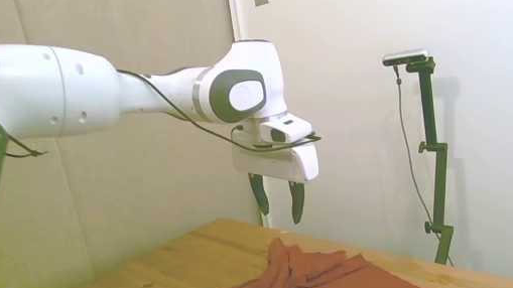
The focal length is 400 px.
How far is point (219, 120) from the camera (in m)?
0.633
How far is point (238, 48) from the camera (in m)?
0.653
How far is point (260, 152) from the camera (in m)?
0.763
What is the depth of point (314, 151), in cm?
70.6
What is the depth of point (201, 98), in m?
0.623
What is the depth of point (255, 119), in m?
0.698
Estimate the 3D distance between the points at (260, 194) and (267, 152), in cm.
11.1
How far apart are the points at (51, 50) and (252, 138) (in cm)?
34.6
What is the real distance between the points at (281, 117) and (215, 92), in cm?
14.7
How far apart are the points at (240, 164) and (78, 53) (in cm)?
40.2
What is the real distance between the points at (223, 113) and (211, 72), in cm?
6.9
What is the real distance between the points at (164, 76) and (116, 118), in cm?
19.1
